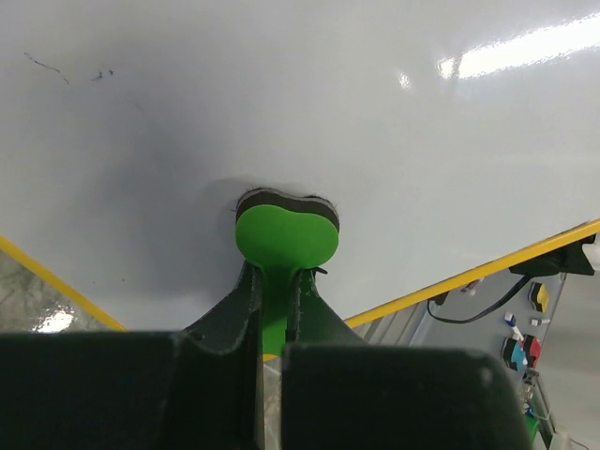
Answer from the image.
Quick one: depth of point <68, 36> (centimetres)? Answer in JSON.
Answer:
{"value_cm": 10.8}
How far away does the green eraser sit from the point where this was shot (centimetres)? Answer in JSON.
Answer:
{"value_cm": 12.7}
